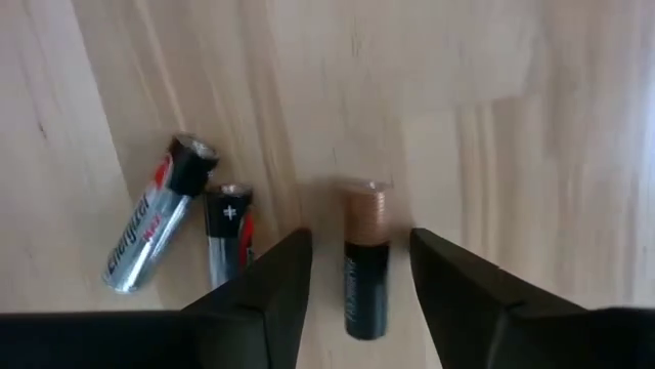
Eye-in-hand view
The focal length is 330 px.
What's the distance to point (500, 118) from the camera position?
Around 10 cm
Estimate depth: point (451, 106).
Around 10 cm
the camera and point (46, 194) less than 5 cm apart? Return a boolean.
False
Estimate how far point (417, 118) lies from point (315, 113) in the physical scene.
Around 3 cm
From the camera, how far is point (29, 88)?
Around 10 cm
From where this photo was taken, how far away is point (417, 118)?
Around 10 cm
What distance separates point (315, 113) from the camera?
Around 10 cm
